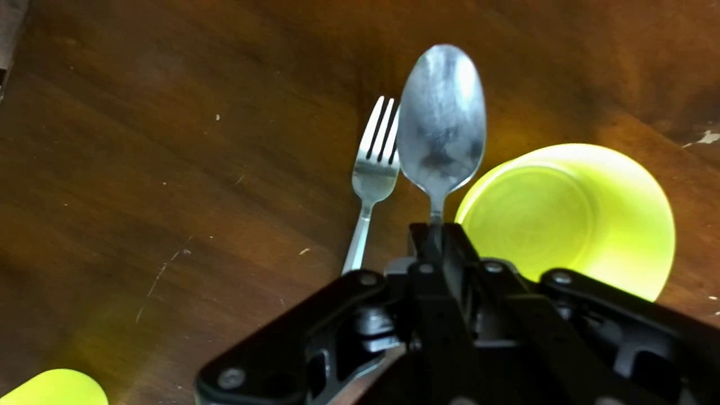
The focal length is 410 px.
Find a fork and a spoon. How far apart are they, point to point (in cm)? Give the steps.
Fork: pixel (374, 180), depth ≈ 25.7 cm
Spoon: pixel (444, 118), depth ≈ 15.6 cm
Gap in the image plane ≈ 2.9 cm
Depth gap = 25.7 - 15.6 = 10.1 cm
Total distance = sqrt(gap in the image plane^2 + depth gap^2) = sqrt(2.9^2 + 10.1^2) = 10.5 cm
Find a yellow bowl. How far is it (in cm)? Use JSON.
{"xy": [635, 225], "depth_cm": 24.4}
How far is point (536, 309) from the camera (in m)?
0.10
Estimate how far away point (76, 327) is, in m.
0.28
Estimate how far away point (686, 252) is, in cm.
27.5
